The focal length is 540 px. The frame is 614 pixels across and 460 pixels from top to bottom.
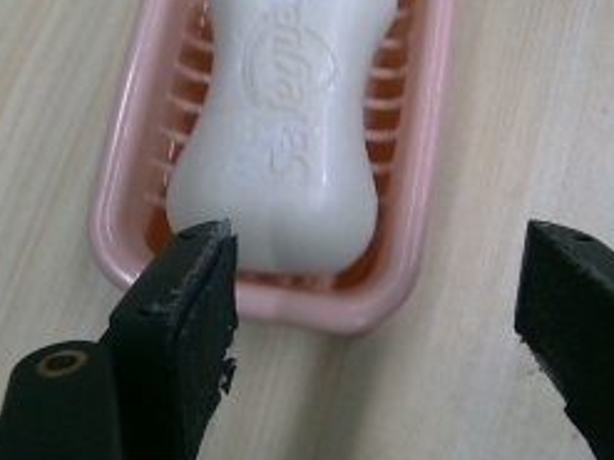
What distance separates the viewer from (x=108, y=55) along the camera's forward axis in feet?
0.603

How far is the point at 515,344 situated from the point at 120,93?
0.438 ft

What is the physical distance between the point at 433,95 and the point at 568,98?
0.061 m

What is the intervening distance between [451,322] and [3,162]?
0.151 m

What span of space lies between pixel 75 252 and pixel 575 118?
165 mm

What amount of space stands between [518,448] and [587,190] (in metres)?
0.082

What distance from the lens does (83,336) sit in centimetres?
16.5

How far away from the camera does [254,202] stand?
0.402ft

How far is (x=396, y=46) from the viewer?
149 mm

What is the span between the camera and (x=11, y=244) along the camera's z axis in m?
0.172

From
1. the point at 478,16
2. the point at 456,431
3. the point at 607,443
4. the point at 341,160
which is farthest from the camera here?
the point at 478,16

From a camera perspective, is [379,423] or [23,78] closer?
[379,423]

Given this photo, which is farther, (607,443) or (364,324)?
(364,324)

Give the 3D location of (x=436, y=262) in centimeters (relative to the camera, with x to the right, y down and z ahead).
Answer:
(4.0, 1.0, 16.5)

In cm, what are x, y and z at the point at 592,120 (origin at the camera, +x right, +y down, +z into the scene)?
(9.3, -3.6, 17.1)

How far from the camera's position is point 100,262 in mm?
137

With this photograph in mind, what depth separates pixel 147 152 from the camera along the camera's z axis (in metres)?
0.150

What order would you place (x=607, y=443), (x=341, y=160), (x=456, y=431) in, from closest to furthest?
(x=607, y=443)
(x=341, y=160)
(x=456, y=431)

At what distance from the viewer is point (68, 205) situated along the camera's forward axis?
0.174 m

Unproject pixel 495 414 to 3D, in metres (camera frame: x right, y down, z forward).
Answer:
(0.055, 0.054, 0.156)

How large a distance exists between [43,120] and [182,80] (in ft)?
0.178

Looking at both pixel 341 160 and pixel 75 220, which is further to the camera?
pixel 75 220

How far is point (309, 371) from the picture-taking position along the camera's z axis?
0.160 metres
